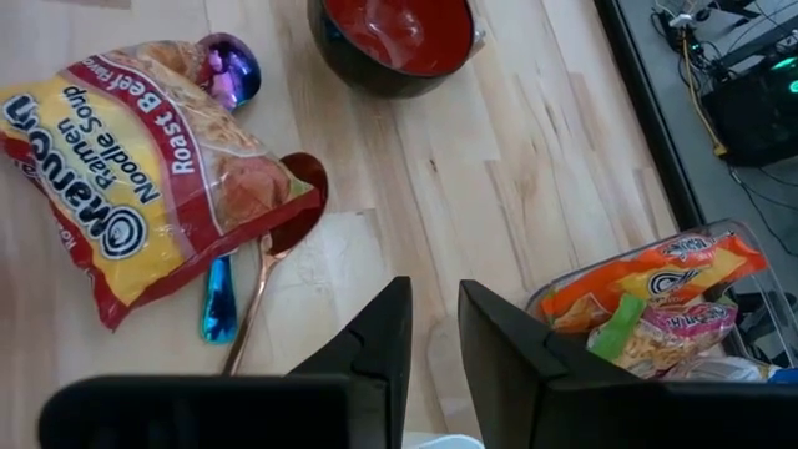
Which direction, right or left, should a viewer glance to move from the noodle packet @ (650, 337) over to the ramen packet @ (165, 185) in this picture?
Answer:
left
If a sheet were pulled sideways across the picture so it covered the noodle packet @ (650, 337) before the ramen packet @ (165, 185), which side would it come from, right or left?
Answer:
right
